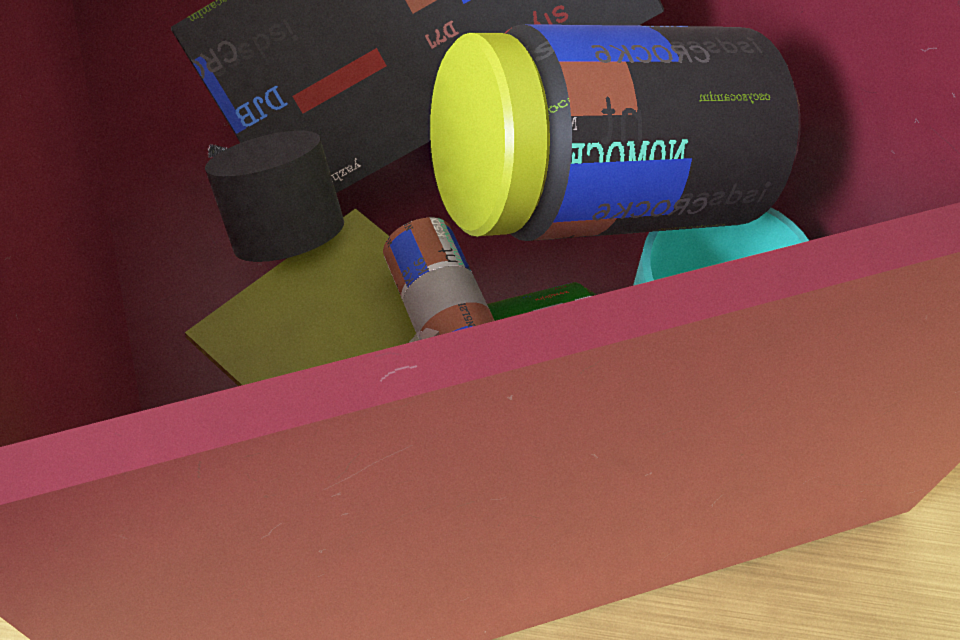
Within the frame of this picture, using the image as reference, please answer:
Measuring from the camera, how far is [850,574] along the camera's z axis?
42.8 centimetres

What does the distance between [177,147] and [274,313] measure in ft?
0.590

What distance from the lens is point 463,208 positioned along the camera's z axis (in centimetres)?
35.7

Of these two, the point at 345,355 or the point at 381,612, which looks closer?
the point at 381,612

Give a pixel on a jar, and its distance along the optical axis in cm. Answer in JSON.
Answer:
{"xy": [611, 129], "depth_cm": 33.2}

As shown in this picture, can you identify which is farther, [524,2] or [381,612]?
[524,2]

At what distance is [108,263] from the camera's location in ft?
1.517

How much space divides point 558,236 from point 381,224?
161 millimetres

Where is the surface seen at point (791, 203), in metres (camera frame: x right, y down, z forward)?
(0.128, -0.048, 0.446)

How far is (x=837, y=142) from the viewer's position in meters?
0.400

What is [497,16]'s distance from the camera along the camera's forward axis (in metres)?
0.440

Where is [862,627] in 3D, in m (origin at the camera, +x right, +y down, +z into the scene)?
(0.147, 0.118, 0.418)

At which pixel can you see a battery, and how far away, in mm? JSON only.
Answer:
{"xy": [434, 277], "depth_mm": 364}

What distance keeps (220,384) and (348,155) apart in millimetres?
110

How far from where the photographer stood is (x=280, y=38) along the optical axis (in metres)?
0.441

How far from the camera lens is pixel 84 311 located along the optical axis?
1.244 feet

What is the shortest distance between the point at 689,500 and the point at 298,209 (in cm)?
16.5

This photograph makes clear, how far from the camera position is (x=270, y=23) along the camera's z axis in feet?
1.442

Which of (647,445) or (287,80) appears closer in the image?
(647,445)
